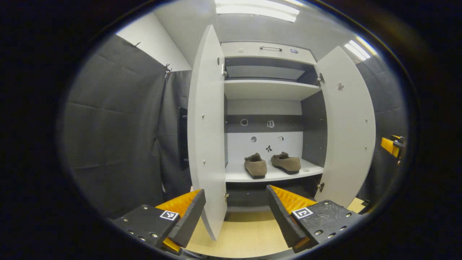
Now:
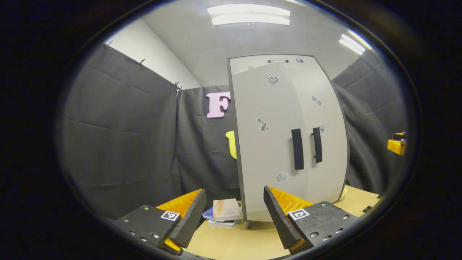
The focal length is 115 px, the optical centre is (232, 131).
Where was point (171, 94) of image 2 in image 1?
[160, 75]
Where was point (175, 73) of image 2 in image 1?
[168, 55]
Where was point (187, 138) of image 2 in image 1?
[170, 119]
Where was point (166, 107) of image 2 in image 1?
[153, 87]
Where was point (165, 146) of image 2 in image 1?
[147, 127]
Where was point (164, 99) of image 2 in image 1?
[151, 79]
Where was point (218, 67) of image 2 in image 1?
hidden
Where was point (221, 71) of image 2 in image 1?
hidden
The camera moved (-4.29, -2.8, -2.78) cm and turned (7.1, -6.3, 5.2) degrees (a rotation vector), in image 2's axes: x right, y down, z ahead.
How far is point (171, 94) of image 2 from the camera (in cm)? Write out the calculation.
In image 1: (160, 75)
Lens distortion: too large to triangulate
Depth: about 110.8 cm
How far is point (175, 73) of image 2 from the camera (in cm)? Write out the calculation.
In image 1: (168, 55)
Lens distortion: too large to triangulate
Depth: about 170.9 cm
